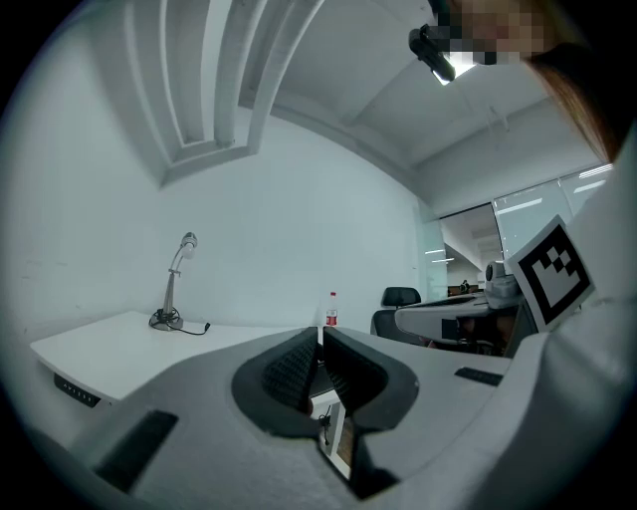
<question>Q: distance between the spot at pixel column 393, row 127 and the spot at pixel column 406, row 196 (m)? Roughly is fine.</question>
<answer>1.2</answer>
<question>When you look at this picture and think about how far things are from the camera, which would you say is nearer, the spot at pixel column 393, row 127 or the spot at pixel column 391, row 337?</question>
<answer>spot at pixel column 391, row 337</answer>
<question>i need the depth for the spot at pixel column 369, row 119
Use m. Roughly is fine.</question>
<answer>1.7</answer>
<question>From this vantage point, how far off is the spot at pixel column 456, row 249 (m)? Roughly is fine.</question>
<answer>3.1</answer>
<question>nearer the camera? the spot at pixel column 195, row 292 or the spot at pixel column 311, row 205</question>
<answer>spot at pixel column 195, row 292</answer>
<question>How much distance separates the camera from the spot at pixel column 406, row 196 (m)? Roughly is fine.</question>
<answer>1.8</answer>
